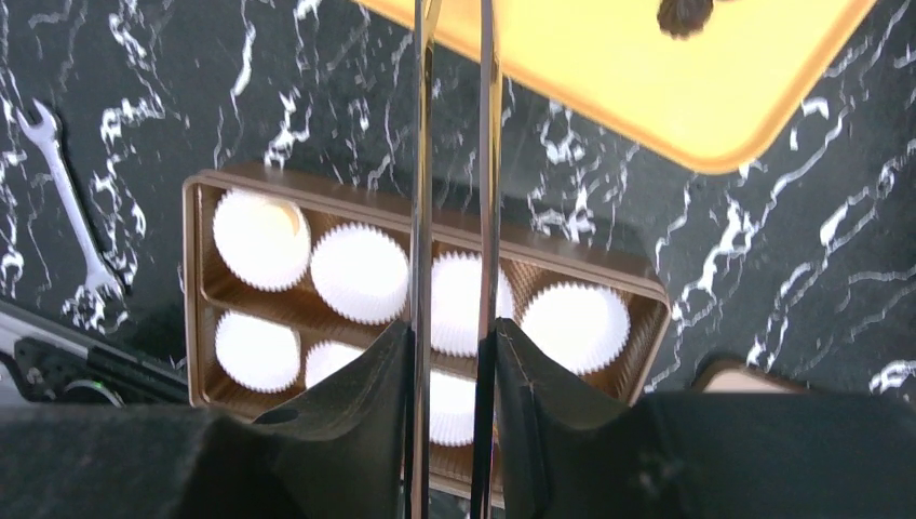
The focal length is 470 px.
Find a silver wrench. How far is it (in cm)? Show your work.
Position in the image: (42, 132)
Edges: (38, 118), (108, 292)
Apparent size = √((108 − 38)² + (292 − 118)²) = 188 px
Actual size ≈ 15.1 cm
Depth = focal length × actual size ÷ apparent size = 470 × 15.1 ÷ 188 = 37.8 cm
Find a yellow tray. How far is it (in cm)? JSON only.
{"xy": [701, 94], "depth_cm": 28.3}
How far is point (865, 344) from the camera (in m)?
0.324
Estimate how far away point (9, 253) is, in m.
0.426
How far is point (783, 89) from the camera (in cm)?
27.4
